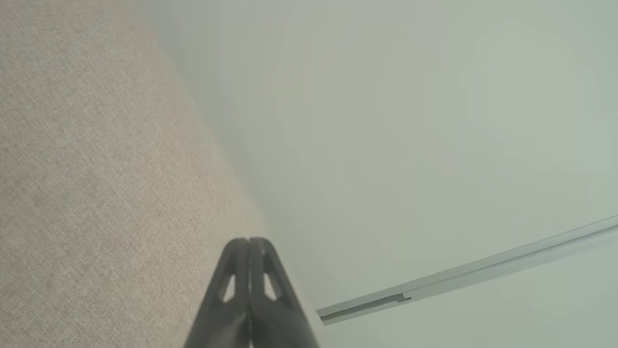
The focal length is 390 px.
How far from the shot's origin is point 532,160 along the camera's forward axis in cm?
82.0

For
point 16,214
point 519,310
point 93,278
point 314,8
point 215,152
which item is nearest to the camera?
point 16,214

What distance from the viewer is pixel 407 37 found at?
711 mm

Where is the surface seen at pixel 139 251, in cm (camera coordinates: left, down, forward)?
(10.3, 4.7, 22.7)

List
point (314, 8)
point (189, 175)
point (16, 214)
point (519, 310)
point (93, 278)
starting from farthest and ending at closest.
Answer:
1. point (519, 310)
2. point (314, 8)
3. point (189, 175)
4. point (93, 278)
5. point (16, 214)

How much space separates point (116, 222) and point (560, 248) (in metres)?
0.984

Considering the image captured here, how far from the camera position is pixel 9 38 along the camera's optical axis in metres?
0.191

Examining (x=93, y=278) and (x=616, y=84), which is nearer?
(x=93, y=278)

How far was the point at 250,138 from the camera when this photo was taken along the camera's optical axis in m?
0.790

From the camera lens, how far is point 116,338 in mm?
188

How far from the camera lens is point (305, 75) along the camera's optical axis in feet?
2.422

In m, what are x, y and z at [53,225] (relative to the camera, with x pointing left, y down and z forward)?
(0.124, 0.025, 0.175)

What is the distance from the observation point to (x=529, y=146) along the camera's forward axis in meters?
0.805

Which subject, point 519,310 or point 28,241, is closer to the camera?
point 28,241

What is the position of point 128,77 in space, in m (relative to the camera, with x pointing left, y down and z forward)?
(0.140, -0.075, 0.292)

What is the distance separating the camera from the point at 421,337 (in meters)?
1.037

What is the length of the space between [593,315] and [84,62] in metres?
1.200

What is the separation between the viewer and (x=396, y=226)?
0.890 meters

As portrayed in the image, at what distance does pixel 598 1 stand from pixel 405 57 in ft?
1.011

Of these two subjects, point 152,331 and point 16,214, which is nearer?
point 16,214

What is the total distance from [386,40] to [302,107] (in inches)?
7.31

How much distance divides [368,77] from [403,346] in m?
0.716

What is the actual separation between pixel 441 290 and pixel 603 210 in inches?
14.46
